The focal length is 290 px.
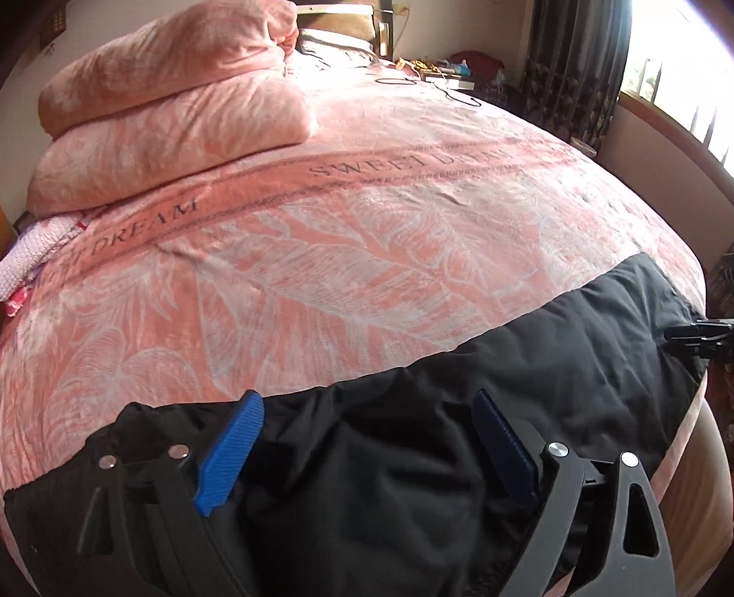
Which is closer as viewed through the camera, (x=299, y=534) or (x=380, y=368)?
(x=299, y=534)

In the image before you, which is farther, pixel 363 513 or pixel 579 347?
pixel 579 347

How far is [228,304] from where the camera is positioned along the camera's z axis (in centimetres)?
24.1

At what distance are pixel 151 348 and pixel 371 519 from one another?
234 millimetres

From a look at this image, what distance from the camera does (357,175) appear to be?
384 mm

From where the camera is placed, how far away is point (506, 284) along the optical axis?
269mm

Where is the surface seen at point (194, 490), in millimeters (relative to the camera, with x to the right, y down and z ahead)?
(-47, 51, 53)

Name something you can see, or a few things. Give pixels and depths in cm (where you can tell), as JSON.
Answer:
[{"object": "curtained window", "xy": [647, 63]}, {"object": "folded pink quilt", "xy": [171, 110], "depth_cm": 32.2}, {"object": "pink bedspread", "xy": [368, 235], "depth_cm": 30.0}]

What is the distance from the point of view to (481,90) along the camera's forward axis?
160.7cm

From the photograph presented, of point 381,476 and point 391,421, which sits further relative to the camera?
point 391,421

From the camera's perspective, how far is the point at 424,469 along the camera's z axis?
134mm

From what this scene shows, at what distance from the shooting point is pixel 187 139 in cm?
35.3

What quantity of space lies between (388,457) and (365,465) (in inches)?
0.52

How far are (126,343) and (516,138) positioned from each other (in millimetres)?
874

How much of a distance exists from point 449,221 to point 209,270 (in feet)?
0.925

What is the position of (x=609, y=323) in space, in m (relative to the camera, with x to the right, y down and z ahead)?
(0.244, 0.022, 0.208)

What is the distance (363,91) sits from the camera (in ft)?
2.634

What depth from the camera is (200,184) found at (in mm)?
381
